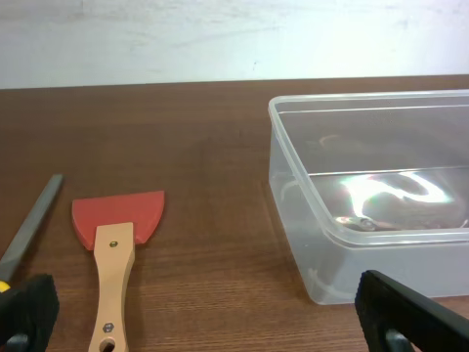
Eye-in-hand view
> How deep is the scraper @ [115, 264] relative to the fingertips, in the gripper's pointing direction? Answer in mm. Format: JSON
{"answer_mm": 134}
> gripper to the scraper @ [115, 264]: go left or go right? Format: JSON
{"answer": "left"}
